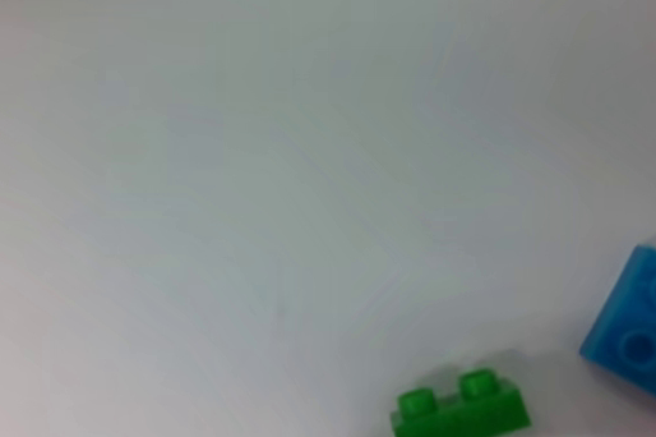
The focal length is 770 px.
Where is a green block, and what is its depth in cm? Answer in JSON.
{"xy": [461, 414], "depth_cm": 17.9}
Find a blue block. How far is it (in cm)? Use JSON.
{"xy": [638, 325], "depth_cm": 18.1}
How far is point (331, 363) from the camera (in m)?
0.196
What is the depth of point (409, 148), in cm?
20.0
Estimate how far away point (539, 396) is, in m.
0.191
